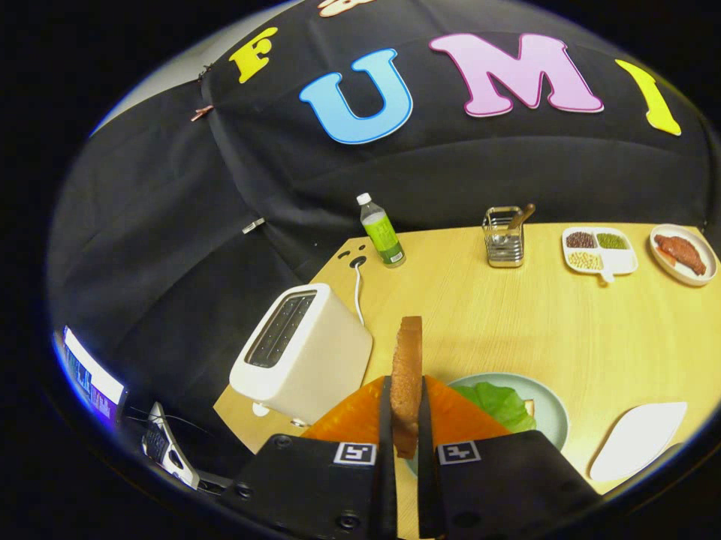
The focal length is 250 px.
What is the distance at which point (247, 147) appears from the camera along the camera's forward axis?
2.815 ft

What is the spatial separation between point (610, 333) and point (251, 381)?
1.595 ft

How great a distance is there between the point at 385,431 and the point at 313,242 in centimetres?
107.0

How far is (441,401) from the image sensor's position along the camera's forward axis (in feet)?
0.324

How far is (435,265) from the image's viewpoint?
0.563 meters

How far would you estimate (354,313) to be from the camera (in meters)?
0.526

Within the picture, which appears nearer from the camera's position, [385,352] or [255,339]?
[255,339]

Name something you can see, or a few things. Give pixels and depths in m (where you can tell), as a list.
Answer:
- screen [92,379]
- green-labelled bottle [381,231]: 0.581 m
- pale green plate [550,409]: 0.174 m
- leafy greens [500,403]
- white tray [638,439]
- metal utensil rack [505,237]: 0.413 m

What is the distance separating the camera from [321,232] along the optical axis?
3.415 ft

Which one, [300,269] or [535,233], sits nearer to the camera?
[535,233]

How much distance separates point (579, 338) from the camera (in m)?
0.233

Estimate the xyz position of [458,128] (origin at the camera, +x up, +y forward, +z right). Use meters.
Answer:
(0.416, 0.488, 0.223)

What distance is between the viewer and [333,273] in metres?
0.759

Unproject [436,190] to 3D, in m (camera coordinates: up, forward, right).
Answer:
(0.264, 0.650, 0.209)

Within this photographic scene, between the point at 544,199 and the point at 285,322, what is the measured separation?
0.671m

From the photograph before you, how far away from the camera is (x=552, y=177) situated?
0.437 metres

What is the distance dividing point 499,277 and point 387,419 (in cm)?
43.1

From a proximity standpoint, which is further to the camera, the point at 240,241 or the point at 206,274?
the point at 240,241
